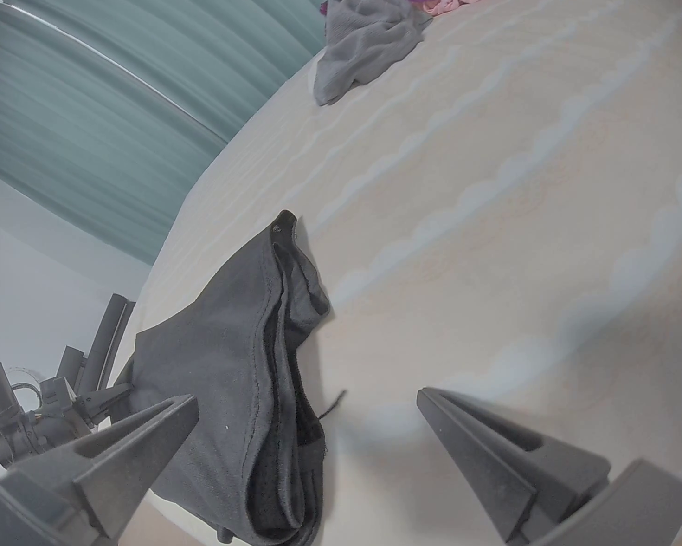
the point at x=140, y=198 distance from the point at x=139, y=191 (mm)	74
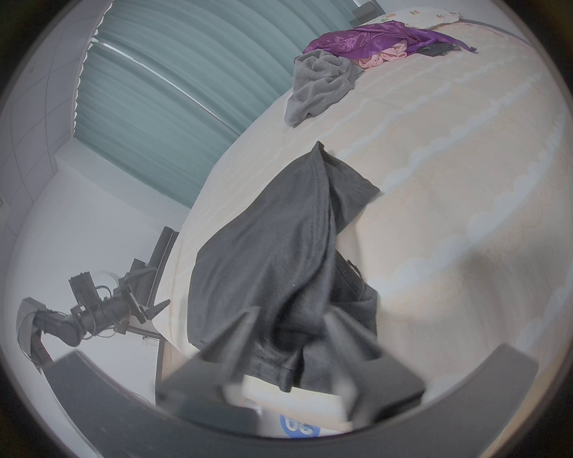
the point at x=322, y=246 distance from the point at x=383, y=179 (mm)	83
